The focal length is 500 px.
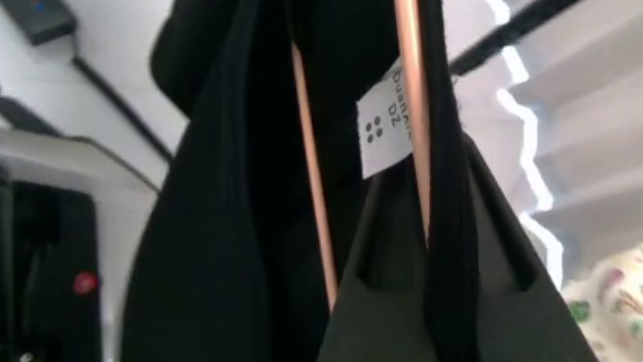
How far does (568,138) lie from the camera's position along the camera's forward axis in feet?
4.30

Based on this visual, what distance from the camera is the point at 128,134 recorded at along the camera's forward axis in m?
1.08

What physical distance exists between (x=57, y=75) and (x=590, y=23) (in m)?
1.26

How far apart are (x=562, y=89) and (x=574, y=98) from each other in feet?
0.15

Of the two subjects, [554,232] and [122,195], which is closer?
[122,195]

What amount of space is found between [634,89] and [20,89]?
1353 mm

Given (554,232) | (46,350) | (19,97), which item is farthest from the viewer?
(554,232)

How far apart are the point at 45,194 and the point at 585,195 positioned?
3.979 feet

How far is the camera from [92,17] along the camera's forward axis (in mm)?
1104

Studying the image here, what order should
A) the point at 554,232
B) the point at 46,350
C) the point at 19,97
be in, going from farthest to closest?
the point at 554,232 → the point at 19,97 → the point at 46,350

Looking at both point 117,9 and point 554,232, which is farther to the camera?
point 554,232

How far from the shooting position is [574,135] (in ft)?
4.23

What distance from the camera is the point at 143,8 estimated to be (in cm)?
114.9

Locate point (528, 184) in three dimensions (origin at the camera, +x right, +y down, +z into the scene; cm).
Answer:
(62.9, 1.2, 144.9)

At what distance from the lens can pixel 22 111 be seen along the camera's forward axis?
82.8cm

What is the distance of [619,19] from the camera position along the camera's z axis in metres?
1.12

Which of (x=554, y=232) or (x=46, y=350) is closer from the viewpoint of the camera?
(x=46, y=350)

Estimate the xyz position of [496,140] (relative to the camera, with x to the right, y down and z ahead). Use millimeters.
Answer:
(533, -124, 1459)

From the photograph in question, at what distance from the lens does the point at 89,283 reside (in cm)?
74.6

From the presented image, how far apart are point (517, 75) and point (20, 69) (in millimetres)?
1261

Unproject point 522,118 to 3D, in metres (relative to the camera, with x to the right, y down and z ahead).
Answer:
(0.624, -0.193, 1.473)

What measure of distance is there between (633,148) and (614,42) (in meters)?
0.27

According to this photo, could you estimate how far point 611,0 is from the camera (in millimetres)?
1143
